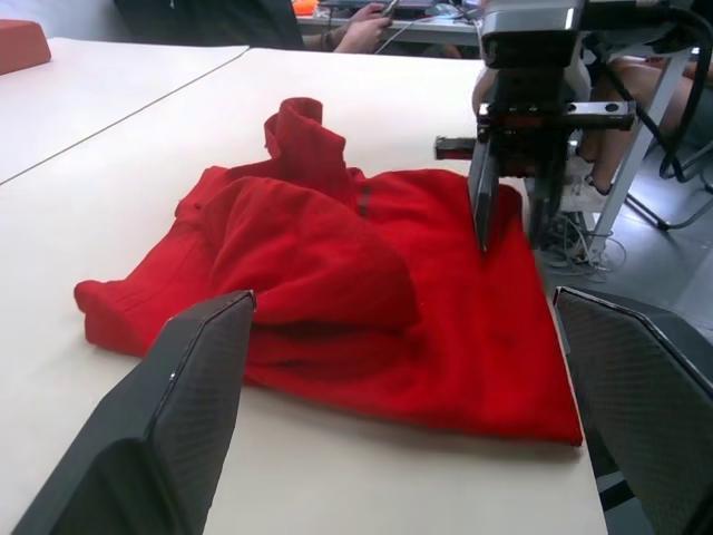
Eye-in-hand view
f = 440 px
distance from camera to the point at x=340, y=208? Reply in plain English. The depth of the point at x=340, y=208 is 20 centimeters.
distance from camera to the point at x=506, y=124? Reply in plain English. The depth of the point at x=506, y=124 is 24 centimeters.
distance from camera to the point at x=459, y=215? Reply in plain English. The depth of the point at x=459, y=215 is 26 centimeters.
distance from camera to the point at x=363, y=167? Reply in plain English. The depth of the point at x=363, y=167 is 35 centimeters.
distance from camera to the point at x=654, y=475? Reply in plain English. The depth of the point at x=654, y=475 is 7 centimeters.
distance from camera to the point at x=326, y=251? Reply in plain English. The depth of the point at x=326, y=251 is 18 centimeters.
